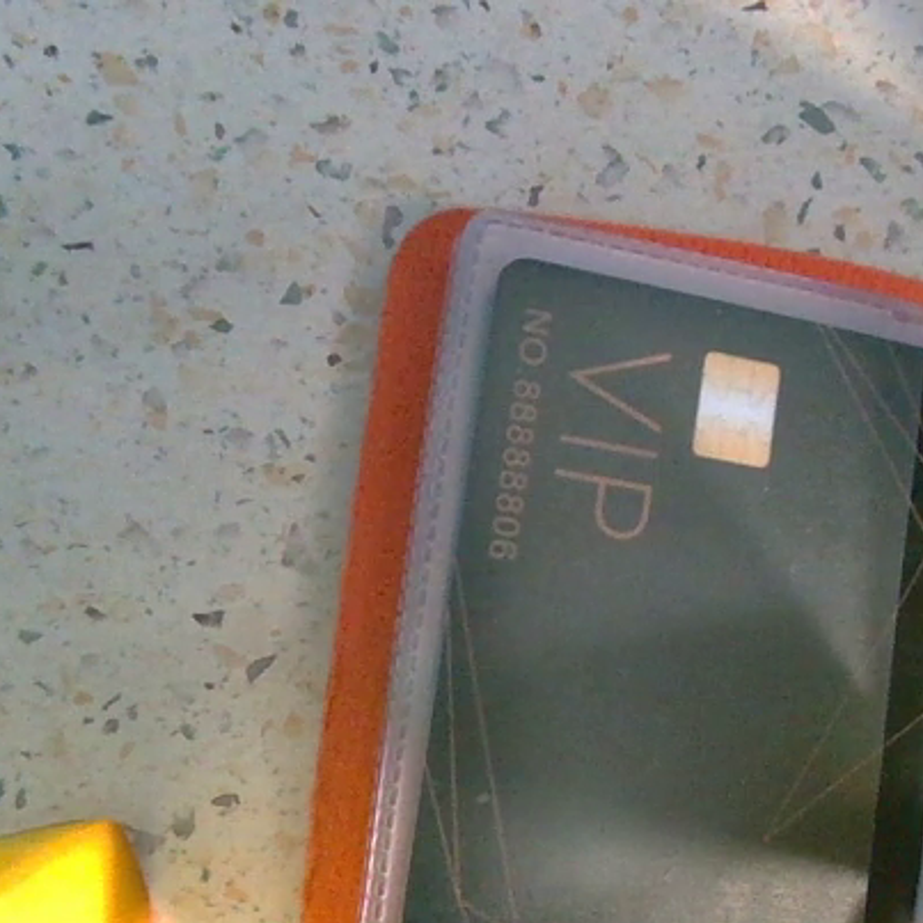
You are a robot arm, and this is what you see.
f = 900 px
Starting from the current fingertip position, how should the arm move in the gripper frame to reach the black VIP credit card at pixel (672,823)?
0.5 inches to the right / 0.1 inches up / 0.2 inches forward
